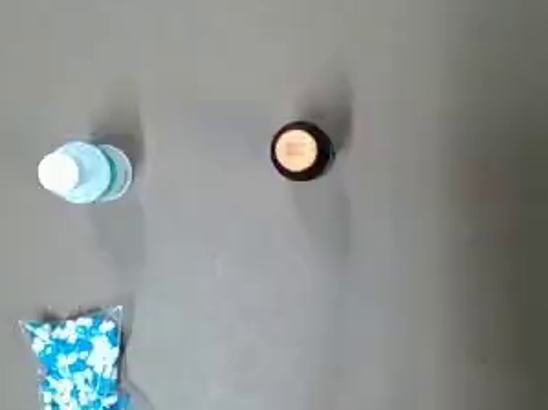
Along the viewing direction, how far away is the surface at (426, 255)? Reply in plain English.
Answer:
Approximately 0.589 m.
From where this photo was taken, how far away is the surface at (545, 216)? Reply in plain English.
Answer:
Close to 0.575 m.
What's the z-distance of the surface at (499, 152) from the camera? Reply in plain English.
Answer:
Roughly 0.578 m.
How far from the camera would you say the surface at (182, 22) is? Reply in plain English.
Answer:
Close to 0.606 m.
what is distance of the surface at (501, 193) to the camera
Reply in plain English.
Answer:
0.579 m.
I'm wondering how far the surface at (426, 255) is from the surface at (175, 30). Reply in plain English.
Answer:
Straight line: 0.279 m.
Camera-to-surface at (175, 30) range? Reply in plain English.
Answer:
It's roughly 0.608 m from the lens.
